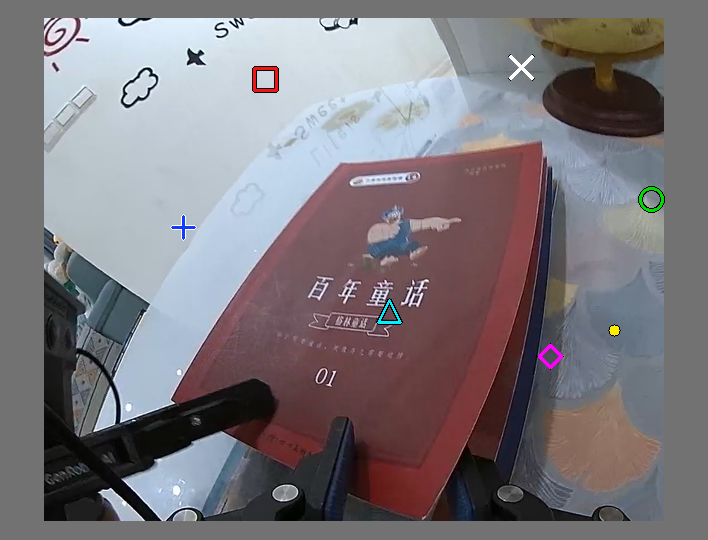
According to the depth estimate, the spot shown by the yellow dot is 126 mm from the camera.
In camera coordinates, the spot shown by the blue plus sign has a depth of 1218 mm.
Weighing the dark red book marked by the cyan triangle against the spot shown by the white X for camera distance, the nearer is the dark red book marked by the cyan triangle.
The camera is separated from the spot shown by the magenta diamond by 136 mm.
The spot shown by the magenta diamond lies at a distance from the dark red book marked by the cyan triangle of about 80 mm.
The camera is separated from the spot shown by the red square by 1337 mm.
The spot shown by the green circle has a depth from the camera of 155 mm.
